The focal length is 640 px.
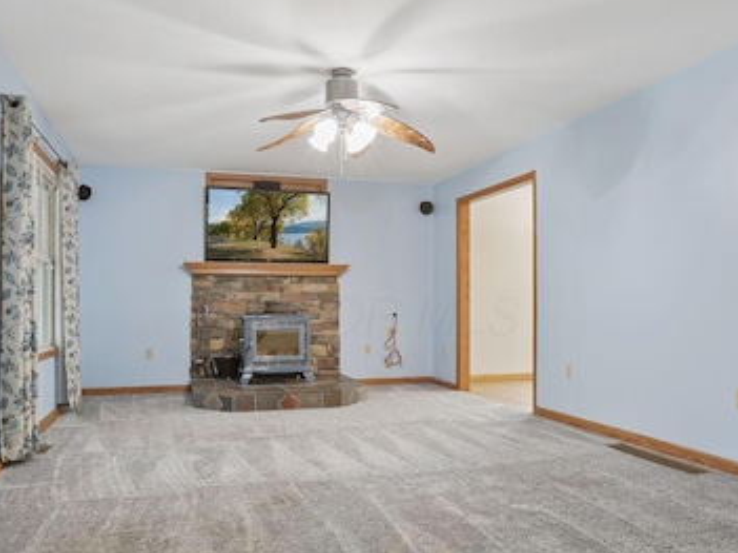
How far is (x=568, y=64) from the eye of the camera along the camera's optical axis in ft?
12.3

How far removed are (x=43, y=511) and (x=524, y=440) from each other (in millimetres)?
2869

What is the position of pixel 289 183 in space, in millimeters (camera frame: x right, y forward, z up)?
(-851, 6972, 980)

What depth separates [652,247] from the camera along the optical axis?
4.05 meters

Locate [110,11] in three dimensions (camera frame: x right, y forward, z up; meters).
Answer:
(-1.22, 3.15, 1.25)

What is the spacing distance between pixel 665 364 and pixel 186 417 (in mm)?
3602

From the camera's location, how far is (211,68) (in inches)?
152

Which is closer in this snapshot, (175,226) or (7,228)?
(7,228)

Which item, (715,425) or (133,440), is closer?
(715,425)

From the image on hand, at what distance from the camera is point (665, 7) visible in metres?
3.04

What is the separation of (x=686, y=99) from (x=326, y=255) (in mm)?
4116

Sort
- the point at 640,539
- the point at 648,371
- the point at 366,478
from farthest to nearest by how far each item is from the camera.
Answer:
the point at 648,371 > the point at 366,478 > the point at 640,539

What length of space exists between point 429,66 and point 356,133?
0.58 m

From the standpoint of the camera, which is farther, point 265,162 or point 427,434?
point 265,162

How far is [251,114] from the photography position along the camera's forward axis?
15.7 ft

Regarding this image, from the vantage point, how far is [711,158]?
3617 millimetres

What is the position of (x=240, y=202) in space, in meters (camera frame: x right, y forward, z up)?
(-1.35, 6.84, 0.76)

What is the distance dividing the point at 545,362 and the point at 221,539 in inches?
133

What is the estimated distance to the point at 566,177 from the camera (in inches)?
195

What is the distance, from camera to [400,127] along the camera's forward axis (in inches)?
159

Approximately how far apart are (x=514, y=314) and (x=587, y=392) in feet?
10.5

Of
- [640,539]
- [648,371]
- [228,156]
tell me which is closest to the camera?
[640,539]

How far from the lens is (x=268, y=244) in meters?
6.89
